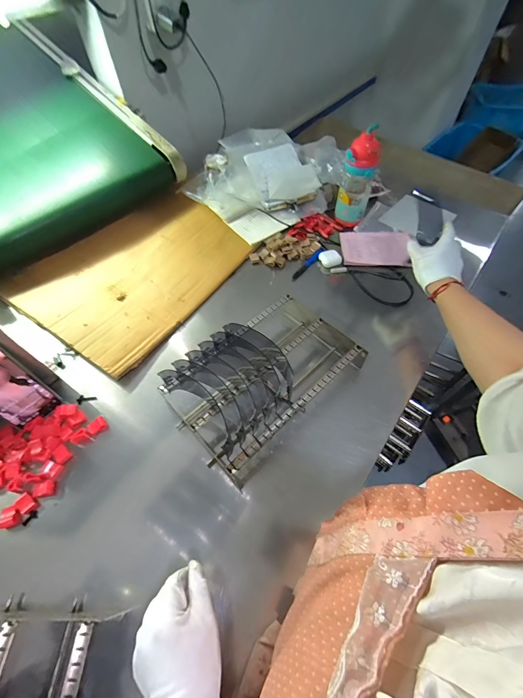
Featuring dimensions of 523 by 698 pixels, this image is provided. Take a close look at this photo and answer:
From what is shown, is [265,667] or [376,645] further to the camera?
[265,667]

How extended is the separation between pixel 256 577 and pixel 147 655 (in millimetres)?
838

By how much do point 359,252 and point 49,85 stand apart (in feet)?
3.068

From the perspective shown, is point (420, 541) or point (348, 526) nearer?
point (420, 541)

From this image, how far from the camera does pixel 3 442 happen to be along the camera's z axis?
1.677ft

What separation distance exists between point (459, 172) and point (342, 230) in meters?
1.087

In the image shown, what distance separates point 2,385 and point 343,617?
0.543m

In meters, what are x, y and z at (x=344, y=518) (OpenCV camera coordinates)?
(0.086, 0.175, 0.318)

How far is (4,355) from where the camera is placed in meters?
0.463

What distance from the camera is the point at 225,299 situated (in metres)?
0.713

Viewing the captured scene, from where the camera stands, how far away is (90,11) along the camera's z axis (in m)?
0.733

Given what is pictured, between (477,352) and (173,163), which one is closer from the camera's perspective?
(477,352)

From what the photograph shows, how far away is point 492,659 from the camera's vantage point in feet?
0.508

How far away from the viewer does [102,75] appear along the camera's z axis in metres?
0.850

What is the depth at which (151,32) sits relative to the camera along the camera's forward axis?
2.647 ft

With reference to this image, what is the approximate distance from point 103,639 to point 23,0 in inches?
45.15

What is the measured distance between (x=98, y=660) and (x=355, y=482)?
40.6cm

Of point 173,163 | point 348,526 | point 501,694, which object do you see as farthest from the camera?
point 173,163

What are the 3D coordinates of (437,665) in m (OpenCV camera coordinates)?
(0.095, 0.172, 0.167)

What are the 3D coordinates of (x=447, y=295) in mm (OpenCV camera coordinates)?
(322, -92, 533)

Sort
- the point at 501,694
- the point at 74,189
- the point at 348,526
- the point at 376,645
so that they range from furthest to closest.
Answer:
the point at 74,189 → the point at 348,526 → the point at 376,645 → the point at 501,694

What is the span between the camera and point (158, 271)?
72.2cm

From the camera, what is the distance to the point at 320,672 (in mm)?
189
